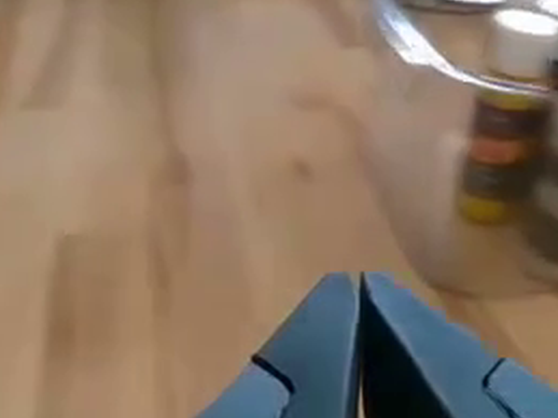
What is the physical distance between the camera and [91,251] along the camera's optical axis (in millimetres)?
324

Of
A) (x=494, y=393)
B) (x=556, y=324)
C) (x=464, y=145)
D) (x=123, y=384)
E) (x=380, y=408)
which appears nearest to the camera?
(x=494, y=393)

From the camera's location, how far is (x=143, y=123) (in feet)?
1.39

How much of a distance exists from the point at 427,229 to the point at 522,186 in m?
0.05

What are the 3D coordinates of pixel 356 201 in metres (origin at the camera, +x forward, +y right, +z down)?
(0.367, 0.041, -0.004)

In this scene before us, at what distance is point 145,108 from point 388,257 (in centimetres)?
19.4

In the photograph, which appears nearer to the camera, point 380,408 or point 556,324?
point 380,408

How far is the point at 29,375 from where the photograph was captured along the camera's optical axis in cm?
26.3

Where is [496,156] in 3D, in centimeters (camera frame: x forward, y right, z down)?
(32.7, 10.3, -2.5)

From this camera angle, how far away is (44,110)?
43.0cm

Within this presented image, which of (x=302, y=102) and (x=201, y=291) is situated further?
(x=302, y=102)

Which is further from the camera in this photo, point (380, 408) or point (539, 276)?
point (539, 276)

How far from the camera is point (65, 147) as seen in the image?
0.40m

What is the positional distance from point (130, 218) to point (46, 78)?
0.567ft

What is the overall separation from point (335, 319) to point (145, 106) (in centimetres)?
37.5

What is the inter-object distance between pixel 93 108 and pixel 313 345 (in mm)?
384

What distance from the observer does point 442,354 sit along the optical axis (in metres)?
0.08

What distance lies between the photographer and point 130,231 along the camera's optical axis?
0.34m

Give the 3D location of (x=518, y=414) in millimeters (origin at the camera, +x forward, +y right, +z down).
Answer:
(63, 22, 19)

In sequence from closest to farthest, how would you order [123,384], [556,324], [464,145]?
1. [123,384]
2. [556,324]
3. [464,145]

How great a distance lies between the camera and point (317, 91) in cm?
47.2

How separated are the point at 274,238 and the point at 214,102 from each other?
144 millimetres

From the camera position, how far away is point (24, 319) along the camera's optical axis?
0.939 feet
